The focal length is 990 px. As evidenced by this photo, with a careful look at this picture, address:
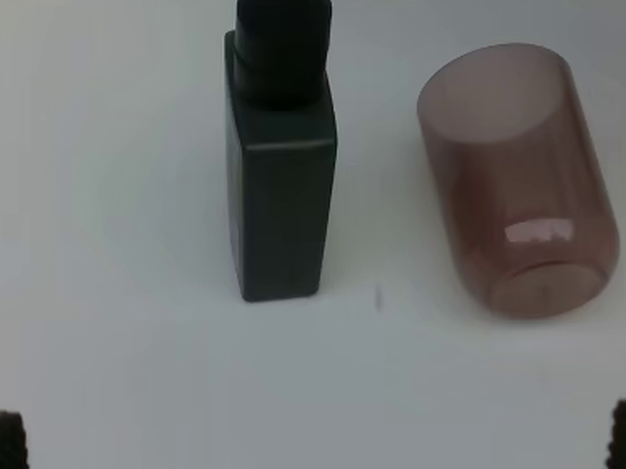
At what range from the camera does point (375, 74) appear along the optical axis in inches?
19.62

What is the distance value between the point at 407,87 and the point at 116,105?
144 mm

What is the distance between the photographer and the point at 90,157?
1.503 feet

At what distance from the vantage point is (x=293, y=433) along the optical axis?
38.4 centimetres

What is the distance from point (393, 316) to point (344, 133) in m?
0.102

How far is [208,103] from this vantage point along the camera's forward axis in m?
0.481

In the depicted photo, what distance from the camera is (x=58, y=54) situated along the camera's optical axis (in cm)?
49.4

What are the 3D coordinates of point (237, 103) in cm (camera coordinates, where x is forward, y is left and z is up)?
(32.9, 2.5, 4.4)

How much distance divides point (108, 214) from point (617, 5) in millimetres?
292

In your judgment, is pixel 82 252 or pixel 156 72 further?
pixel 156 72

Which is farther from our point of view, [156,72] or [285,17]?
[156,72]

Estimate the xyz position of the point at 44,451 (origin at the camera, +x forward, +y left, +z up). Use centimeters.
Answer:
(37.5, 10.0, -8.1)

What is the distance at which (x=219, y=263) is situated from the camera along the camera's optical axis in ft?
1.404

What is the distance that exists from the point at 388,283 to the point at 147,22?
196mm

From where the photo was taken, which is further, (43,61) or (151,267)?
(43,61)

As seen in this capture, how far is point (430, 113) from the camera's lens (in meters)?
0.423

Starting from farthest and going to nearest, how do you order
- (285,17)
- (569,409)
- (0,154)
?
(0,154), (569,409), (285,17)

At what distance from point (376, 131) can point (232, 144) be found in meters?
0.149

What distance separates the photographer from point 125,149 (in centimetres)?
46.2

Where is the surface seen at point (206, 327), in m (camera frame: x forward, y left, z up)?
(0.409, 0.044, -0.038)

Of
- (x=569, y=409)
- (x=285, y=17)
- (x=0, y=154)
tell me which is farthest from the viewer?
(x=0, y=154)

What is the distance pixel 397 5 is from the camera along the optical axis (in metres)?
0.527

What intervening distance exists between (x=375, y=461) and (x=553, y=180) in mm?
127
